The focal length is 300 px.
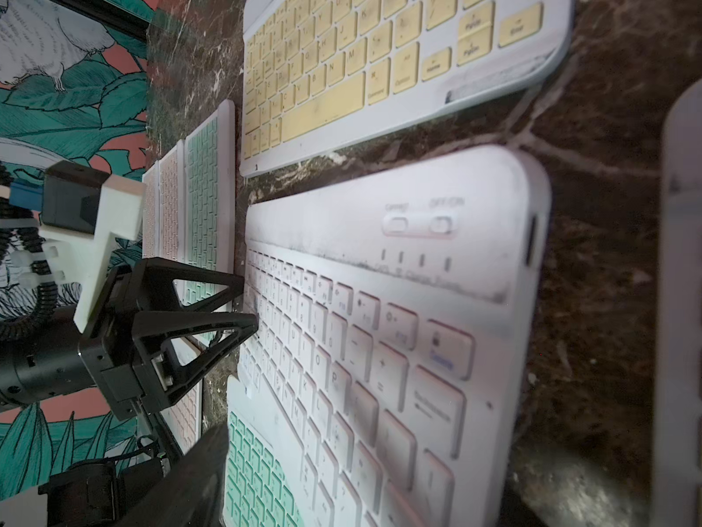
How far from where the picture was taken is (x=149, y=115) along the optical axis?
0.568 metres

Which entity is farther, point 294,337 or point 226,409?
point 226,409

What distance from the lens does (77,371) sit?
17.1 centimetres

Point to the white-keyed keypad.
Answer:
(389, 341)

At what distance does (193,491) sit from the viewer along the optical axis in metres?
0.066

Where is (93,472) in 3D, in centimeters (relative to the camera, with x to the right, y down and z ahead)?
(-34.4, 25.9, 35.9)

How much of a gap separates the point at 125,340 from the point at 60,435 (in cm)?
64.3

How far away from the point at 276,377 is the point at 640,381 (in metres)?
0.175

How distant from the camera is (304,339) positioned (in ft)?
0.536

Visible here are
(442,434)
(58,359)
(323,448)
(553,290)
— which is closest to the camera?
(442,434)

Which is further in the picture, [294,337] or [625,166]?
[294,337]

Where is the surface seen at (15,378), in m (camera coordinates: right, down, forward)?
(-0.204, 0.065, 0.161)

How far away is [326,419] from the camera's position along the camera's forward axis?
14.1 cm

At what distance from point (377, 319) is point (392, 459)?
4.6 cm

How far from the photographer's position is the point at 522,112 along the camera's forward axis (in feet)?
0.388

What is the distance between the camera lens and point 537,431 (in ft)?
0.367

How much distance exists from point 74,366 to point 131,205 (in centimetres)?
10.2

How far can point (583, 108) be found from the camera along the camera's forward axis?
0.106 meters
